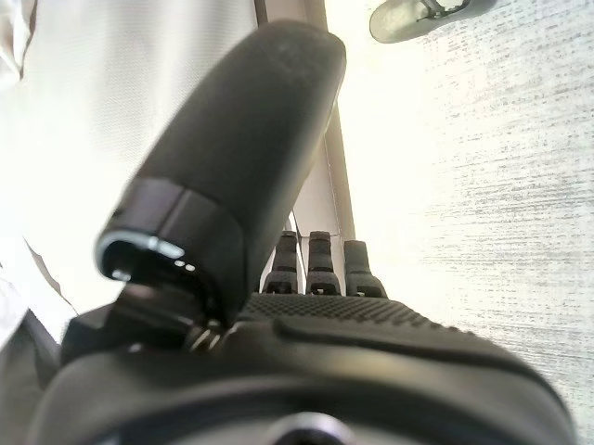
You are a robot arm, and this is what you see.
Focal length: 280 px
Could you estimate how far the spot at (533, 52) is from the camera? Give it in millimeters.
426 mm.
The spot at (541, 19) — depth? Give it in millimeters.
406 mm.
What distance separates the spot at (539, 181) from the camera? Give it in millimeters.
484 mm.
